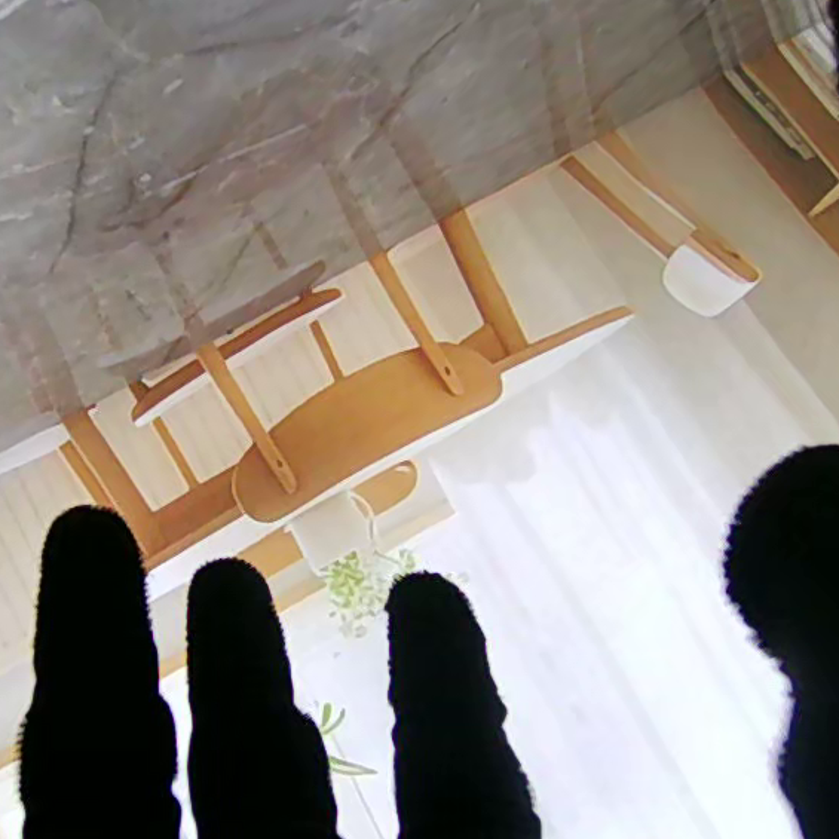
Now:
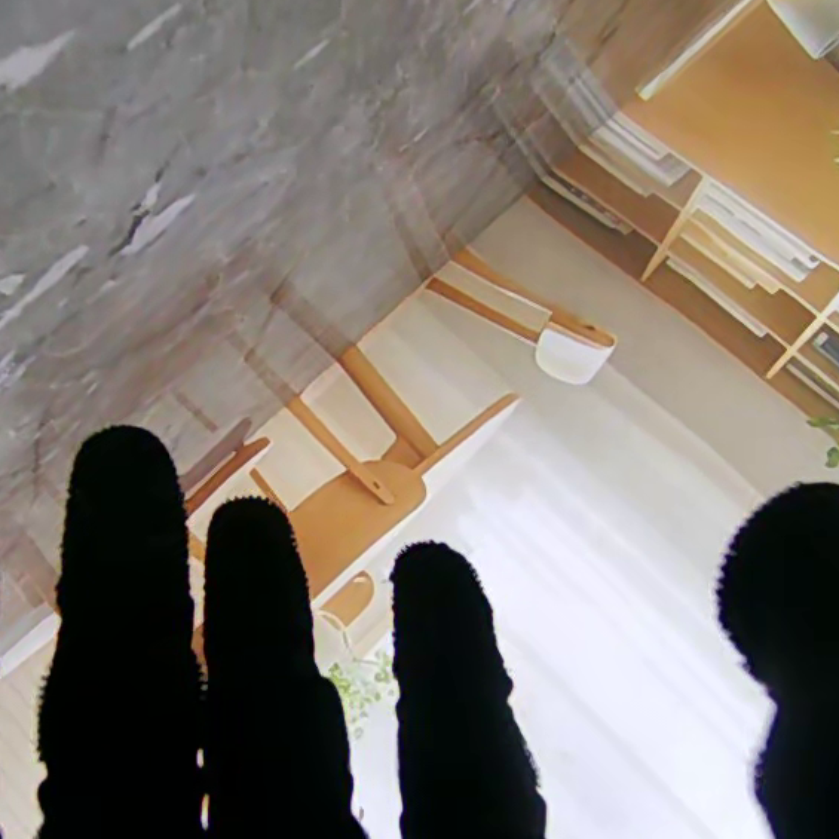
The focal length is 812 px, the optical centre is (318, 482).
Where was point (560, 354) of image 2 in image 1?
[692, 277]
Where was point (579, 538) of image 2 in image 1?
[660, 484]
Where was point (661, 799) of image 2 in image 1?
[673, 784]
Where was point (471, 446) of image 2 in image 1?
[565, 354]
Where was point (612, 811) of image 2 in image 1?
[616, 782]
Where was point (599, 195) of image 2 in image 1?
[785, 108]
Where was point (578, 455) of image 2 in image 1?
[682, 393]
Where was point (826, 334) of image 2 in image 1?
out of view
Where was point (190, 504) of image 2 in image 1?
[238, 341]
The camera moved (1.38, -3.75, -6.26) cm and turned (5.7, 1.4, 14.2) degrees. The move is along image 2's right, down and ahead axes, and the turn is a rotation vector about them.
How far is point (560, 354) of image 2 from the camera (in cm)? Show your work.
Same point in image 1: (692, 277)
Lens distortion: small
Corrected for the turn = (692, 277) rotated by (-5.7, -1.4, -14.2) degrees = (610, 282)
Parallax in y = 282 − 354 = -72 px
Pixels from centre = 282 − 482 = -200 px
Depth = (focal length × move down − pixels from centre × move ahead) / parallax = (812 × (-3.75) − (-200) × (-6.26)) / (-72) = (-3045 − 1252) / (-72) = -4297 / (-72) = 59.7 cm
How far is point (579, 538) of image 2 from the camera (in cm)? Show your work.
Same point in image 1: (660, 484)
Lens distortion: small
Corrected for the turn = (660, 484) rotated by (-5.7, -1.4, -14.2) degrees = (637, 483)
Parallax in x = 637 − 579 = 58 px
Pixels from centre = 637 − 318 = 319 px
Depth = (focal length × move right − pixels from centre × move ahead) / parallax = (812 × 1.38 − 319 × (-6.26)) / 58 = (1120.56 − (-1996.94)) / 58 = 3117.5 / 58 = 53.8 cm
